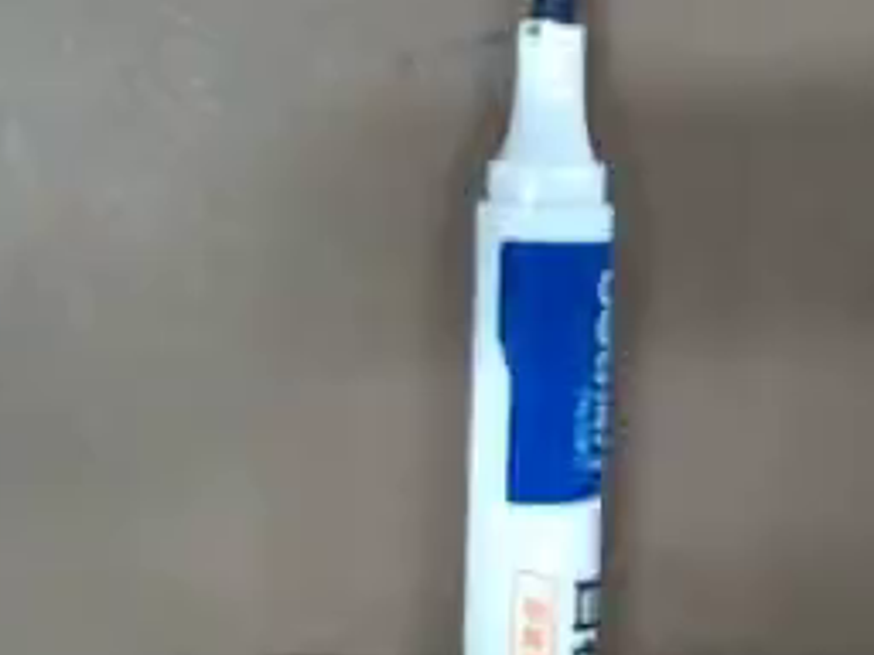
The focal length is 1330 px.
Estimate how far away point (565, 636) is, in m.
0.142
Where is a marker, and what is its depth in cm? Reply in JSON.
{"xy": [541, 414], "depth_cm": 13.9}
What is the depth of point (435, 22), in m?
0.148
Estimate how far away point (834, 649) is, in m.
0.156
